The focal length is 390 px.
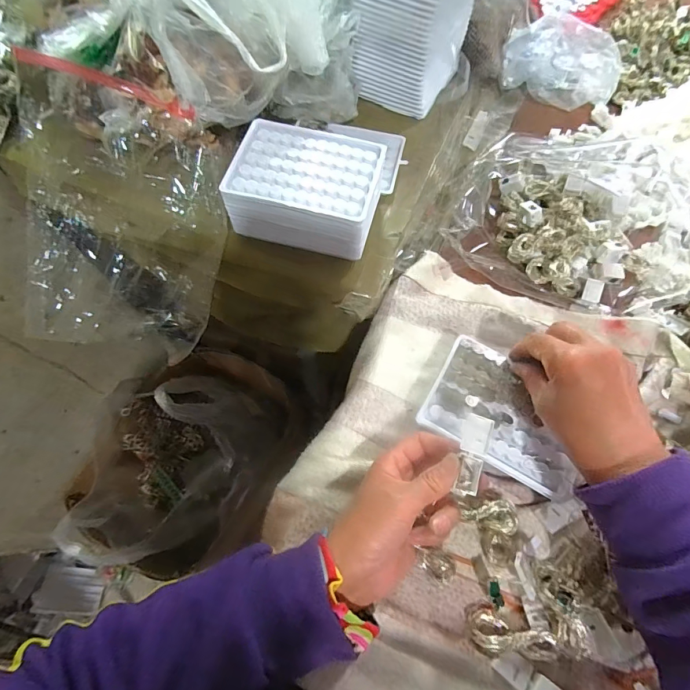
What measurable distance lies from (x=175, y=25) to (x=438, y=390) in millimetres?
395

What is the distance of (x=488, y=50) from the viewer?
0.509 m

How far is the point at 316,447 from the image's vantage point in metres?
0.355

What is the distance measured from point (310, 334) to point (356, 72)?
31.6cm

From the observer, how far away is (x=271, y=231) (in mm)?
371

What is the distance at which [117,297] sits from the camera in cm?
42.4

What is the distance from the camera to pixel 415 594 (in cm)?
30.2

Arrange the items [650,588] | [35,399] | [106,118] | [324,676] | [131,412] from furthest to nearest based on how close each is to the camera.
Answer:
[131,412]
[35,399]
[106,118]
[324,676]
[650,588]

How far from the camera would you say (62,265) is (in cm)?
42.6

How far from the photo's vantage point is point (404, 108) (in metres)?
0.477

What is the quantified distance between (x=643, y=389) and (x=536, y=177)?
0.266m

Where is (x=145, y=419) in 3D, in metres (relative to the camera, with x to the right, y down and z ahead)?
(-0.415, 0.156, 0.817)

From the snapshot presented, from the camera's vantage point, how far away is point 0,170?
45.1 centimetres

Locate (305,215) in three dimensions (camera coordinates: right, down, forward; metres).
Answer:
(-0.035, -0.115, 0.348)

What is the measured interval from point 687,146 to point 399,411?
51.2cm

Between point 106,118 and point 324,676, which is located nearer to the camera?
point 324,676

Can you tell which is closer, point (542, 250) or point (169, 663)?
point (169, 663)

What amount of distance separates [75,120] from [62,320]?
8.46 inches

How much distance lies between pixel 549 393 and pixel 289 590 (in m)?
0.222

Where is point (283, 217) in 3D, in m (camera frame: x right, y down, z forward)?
(-0.056, -0.116, 0.357)

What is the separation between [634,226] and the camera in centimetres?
45.6

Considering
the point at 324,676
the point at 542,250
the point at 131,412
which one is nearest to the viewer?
the point at 324,676

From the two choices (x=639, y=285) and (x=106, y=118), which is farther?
(x=639, y=285)
